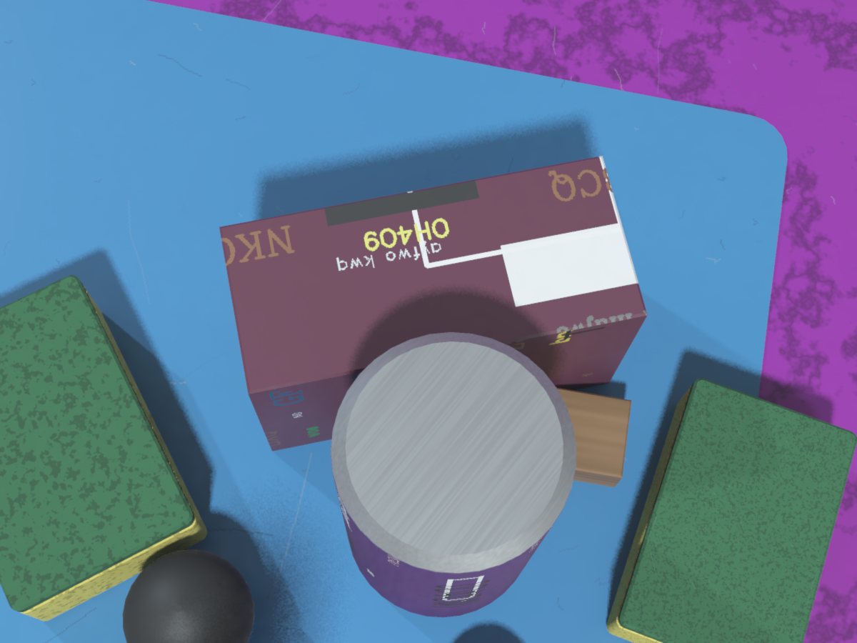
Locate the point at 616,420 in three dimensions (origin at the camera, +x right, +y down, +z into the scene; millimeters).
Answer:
(66, 35, 447)

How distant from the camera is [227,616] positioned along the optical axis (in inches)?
15.91

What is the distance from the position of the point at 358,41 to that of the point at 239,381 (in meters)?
0.149

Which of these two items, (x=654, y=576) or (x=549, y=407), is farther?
(x=654, y=576)

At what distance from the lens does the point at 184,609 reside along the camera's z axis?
39.9cm

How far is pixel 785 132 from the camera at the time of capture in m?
0.507

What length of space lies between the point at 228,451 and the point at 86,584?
0.070 metres

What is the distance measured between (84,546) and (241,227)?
0.380ft

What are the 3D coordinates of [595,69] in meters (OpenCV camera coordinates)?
(0.068, -0.102, 0.514)

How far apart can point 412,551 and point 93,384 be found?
153mm

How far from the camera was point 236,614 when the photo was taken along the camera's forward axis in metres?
0.407

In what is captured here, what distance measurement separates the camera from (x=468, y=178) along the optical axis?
1.628 ft

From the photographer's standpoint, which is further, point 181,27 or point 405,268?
point 181,27

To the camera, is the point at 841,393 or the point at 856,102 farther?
the point at 856,102

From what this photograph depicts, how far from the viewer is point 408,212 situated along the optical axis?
0.405m

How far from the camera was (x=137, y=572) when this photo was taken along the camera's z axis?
1.444 ft

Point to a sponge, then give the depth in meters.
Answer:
(733, 524), 0.423 meters

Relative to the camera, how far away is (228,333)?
1.553ft
